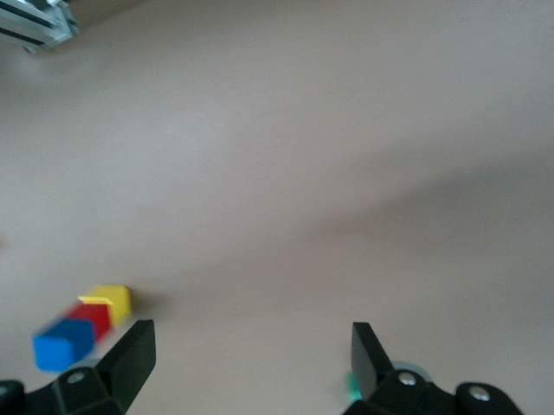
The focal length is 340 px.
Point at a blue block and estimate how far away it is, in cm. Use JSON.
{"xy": [64, 341], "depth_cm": 42.5}
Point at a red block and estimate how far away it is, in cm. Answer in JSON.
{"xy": [95, 313], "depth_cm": 49.0}
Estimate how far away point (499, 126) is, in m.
0.446
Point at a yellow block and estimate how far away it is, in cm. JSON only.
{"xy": [116, 296], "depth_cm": 53.7}
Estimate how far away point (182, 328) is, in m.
0.565
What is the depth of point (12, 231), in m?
0.556
